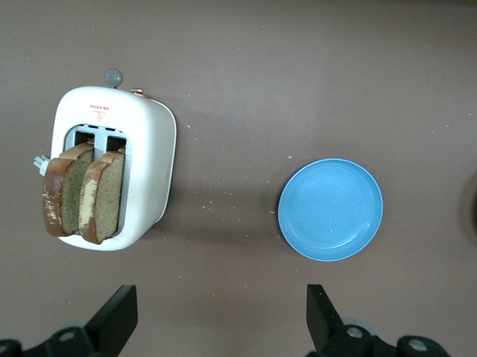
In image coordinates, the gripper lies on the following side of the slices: right.
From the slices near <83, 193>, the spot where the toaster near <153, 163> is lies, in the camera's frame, 5.0 centimeters to the right, 3.9 centimeters up and 8.9 centimeters forward.
